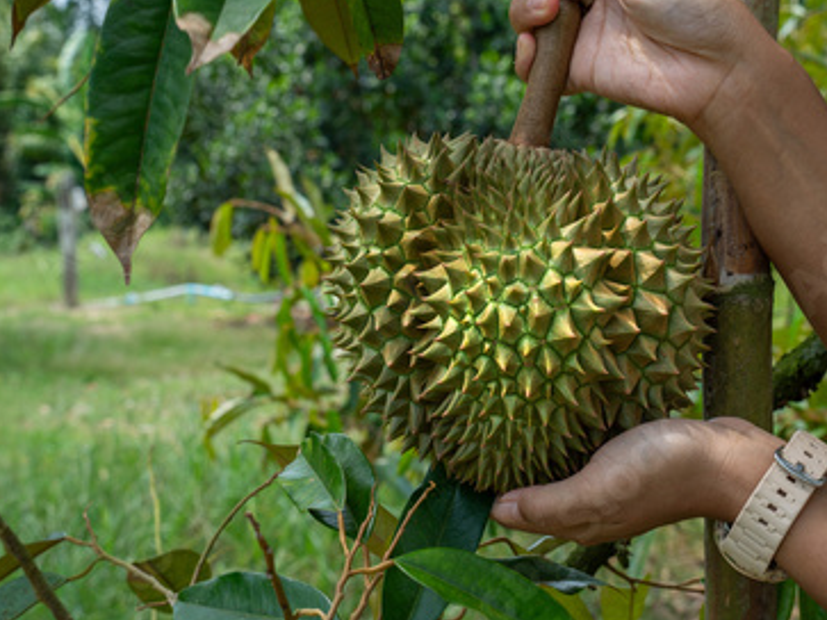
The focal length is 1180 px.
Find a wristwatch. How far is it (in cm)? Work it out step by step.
Location: (775, 507)
Opposite edges: (734, 568), (821, 441)
Size in pixels = √((821 − 734)² + (568 − 441)²) = 154 px
Real size ≈ 7.4 cm
Distance from the camera = focal length × real size ÷ size in pixels = 1180 × 7.4 ÷ 154 = 56.7 cm
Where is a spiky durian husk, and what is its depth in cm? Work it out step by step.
Location: (516, 304)
Opposite edges: (333, 254), (698, 354)
Size in pixels = √((698 − 333)² + (354 − 254)²) = 378 px
Real size ≈ 19.2 cm
Distance from the camera = focal length × real size ÷ size in pixels = 1180 × 19.2 ÷ 378 = 59.9 cm
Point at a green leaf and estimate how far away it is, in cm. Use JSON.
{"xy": [137, 101], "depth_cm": 49.4}
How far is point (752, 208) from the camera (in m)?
0.58
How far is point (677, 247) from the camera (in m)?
0.59
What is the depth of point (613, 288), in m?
0.58
